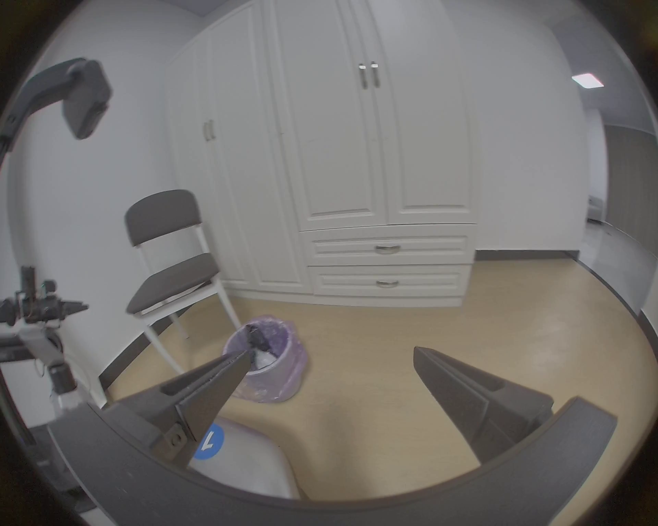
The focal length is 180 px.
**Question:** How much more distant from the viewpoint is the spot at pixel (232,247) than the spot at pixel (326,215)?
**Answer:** 8.9 inches

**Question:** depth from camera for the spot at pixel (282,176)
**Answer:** 28.4 inches

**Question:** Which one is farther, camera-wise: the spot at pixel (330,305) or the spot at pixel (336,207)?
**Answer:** the spot at pixel (330,305)

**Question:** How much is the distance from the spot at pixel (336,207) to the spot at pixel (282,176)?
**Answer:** 10.9 inches

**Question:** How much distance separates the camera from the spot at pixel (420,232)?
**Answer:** 26.8 inches

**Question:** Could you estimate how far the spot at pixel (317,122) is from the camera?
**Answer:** 22.9 inches

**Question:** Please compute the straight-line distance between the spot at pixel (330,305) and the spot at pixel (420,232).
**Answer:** 24.2 inches

